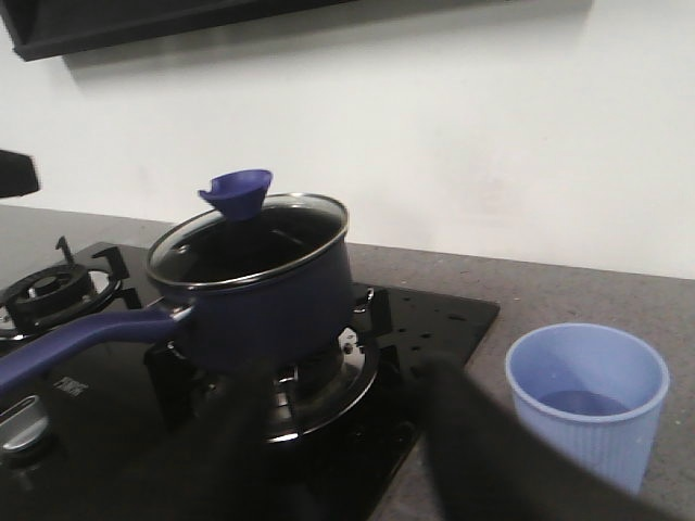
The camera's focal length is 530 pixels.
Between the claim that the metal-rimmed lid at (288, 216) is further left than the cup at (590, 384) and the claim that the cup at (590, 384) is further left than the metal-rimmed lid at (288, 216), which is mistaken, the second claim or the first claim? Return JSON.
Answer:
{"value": "the second claim"}
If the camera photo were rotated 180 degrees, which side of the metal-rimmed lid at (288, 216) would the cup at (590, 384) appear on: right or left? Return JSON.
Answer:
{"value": "left"}
